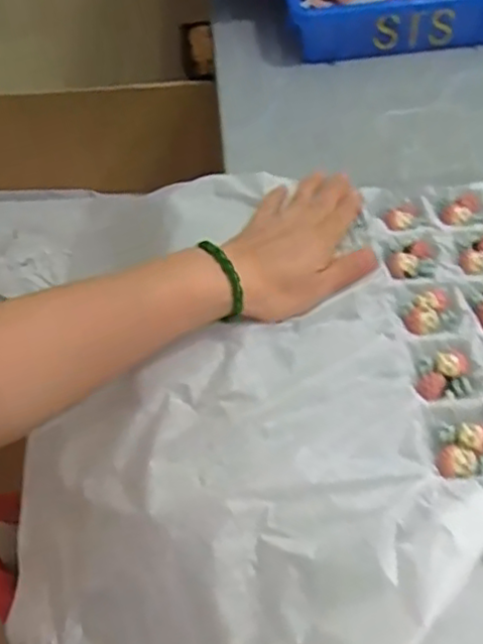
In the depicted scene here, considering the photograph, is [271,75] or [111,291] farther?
[271,75]

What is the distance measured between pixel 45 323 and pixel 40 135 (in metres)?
0.574

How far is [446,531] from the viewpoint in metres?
0.332

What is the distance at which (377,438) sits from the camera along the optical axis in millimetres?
376

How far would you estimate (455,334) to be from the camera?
0.418 metres

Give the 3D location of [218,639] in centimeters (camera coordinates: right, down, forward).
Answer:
(-1.1, 15.5, 34.0)

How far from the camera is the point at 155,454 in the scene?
37.6 cm

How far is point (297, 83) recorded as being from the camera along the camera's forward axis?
669mm

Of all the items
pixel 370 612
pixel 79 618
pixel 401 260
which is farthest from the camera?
pixel 401 260

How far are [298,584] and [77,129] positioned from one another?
68.5 cm

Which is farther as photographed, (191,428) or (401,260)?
(401,260)

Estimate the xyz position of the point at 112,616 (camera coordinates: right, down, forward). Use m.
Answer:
(-0.068, 0.155, 0.364)

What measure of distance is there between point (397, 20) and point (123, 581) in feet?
1.884

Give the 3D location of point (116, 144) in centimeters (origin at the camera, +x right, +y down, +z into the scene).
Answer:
(-16.9, -24.0, 88.7)

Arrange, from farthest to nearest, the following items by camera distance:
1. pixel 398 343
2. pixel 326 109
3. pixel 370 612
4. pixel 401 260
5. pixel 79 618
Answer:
pixel 326 109
pixel 401 260
pixel 398 343
pixel 79 618
pixel 370 612

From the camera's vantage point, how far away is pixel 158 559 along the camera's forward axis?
0.354m

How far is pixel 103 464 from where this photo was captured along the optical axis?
391 millimetres

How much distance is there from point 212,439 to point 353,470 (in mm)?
79

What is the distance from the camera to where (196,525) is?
0.349 m

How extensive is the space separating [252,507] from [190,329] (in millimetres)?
112

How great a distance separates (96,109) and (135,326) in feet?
1.682

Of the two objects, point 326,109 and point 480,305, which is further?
point 326,109

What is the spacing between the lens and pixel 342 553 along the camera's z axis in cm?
33.8
